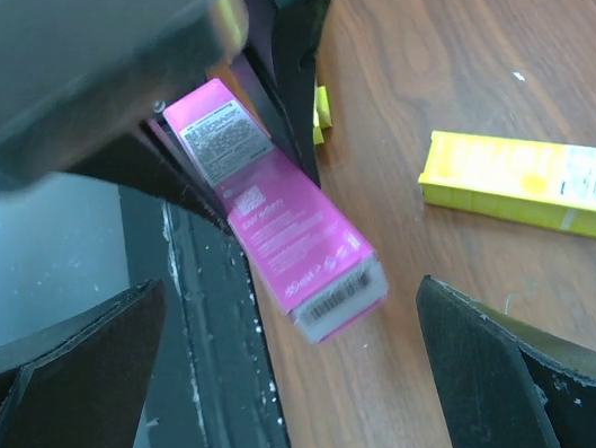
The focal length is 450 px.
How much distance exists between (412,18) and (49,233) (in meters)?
0.386

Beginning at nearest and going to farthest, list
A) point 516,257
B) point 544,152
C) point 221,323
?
point 544,152
point 516,257
point 221,323

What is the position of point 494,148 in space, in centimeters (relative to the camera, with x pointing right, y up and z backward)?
(11.6, 4.5, -26.2)

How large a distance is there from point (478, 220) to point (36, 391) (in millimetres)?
269

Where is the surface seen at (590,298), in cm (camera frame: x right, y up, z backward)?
(16.9, -4.3, -25.3)

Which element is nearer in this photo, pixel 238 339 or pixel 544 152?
pixel 544 152

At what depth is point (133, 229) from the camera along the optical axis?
393 mm

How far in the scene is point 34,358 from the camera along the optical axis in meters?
0.080

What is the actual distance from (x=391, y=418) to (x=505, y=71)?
0.801ft

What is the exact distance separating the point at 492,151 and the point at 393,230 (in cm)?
8.2

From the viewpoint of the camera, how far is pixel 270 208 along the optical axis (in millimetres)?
178

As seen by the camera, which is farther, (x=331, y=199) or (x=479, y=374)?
(x=331, y=199)

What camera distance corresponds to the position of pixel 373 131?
1.094ft

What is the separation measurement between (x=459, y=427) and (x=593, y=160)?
19.4 centimetres

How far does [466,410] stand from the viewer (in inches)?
4.21

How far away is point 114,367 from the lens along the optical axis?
4.23 inches

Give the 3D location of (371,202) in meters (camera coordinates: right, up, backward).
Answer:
(0.053, 0.015, -0.320)

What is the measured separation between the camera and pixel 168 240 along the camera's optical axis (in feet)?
1.232

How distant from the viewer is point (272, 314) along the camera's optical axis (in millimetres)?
328

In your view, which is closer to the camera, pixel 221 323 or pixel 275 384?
pixel 275 384

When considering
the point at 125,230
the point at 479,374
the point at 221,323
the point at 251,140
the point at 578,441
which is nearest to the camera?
the point at 578,441

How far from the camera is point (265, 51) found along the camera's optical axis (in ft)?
0.429

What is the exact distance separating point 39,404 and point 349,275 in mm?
100
